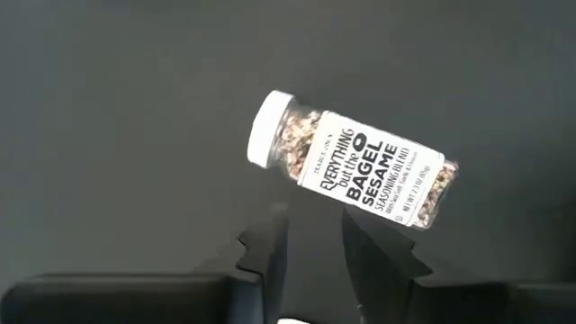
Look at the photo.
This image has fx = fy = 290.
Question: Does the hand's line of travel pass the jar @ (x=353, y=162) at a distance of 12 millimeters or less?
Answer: Nope.

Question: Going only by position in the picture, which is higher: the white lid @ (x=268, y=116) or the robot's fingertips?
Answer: The white lid @ (x=268, y=116).

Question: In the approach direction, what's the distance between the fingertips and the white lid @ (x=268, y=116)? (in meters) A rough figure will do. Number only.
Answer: 0.06

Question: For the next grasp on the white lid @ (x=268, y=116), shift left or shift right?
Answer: left

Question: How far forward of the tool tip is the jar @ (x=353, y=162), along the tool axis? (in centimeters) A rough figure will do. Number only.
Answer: 4

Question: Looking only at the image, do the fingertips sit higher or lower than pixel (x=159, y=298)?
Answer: Higher.

